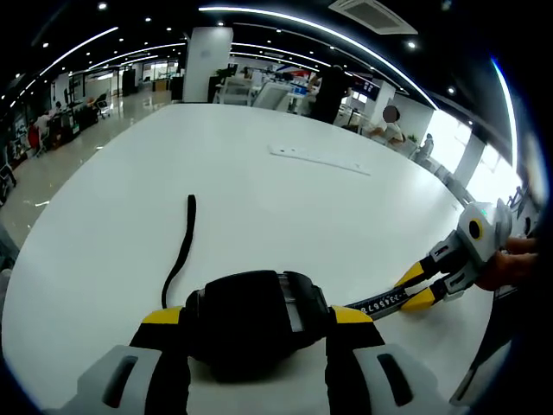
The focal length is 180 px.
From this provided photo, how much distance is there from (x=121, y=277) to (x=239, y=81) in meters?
3.17

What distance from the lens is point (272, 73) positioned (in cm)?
423.0

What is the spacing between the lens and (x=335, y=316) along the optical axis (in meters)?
0.08

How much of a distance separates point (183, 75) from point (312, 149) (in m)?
5.46

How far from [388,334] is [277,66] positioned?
6.16 metres

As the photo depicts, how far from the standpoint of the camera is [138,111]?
9.067 ft

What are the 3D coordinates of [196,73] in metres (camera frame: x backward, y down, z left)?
(-3.605, -4.008, 1.897)

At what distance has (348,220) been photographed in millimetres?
273

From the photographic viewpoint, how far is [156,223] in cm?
19.5

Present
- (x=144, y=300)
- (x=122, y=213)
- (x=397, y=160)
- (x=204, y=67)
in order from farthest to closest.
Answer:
(x=204, y=67) > (x=397, y=160) > (x=122, y=213) > (x=144, y=300)

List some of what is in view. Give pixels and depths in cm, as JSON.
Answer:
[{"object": "case", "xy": [252, 321], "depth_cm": 7.1}]

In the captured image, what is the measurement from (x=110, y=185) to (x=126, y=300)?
0.695 feet

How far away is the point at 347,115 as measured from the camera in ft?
9.11

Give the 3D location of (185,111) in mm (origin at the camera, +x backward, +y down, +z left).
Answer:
(-593, -435, 322)

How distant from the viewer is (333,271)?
19.7 centimetres

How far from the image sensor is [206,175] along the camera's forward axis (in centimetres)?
28.1

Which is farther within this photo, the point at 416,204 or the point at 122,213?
the point at 416,204

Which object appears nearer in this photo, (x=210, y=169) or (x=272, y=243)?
(x=272, y=243)
